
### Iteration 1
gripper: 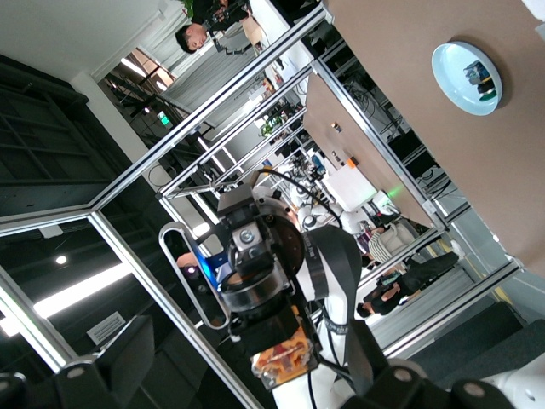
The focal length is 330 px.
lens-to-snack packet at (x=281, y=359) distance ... 18.6 cm.
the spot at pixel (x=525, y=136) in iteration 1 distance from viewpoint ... 68.8 cm.

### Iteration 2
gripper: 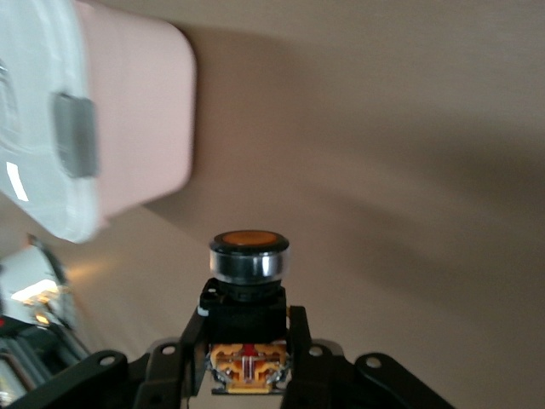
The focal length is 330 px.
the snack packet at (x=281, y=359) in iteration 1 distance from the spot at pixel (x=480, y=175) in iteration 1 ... 101.7 cm.
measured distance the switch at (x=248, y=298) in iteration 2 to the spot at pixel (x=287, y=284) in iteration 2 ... 23.8 cm.
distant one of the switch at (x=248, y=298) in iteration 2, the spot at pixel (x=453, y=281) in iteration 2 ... The spot at pixel (x=453, y=281) in iteration 2.
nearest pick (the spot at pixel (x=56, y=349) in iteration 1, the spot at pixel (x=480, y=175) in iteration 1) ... The spot at pixel (x=56, y=349) in iteration 1.
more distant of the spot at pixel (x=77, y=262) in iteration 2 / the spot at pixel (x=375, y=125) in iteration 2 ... The spot at pixel (x=77, y=262) in iteration 2.
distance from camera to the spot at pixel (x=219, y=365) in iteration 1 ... 132.5 cm.
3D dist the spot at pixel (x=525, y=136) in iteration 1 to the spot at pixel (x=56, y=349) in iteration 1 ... 117.1 cm.
